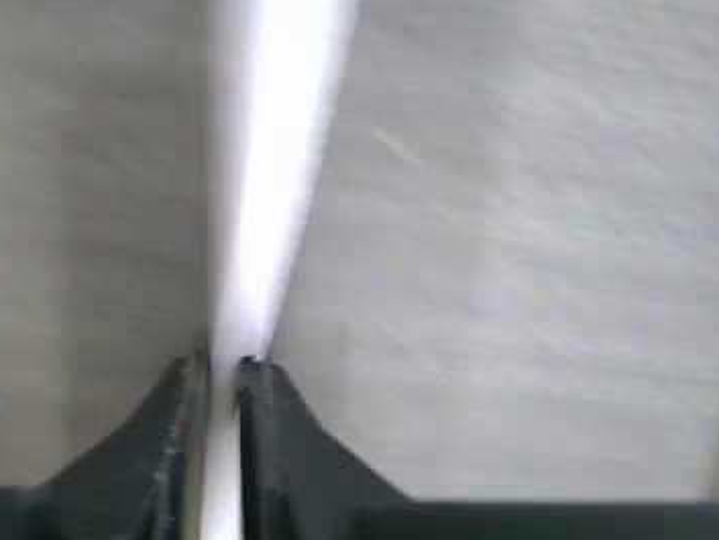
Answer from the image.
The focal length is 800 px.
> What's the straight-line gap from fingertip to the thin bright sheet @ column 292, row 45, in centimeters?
Approximately 6 centimeters.
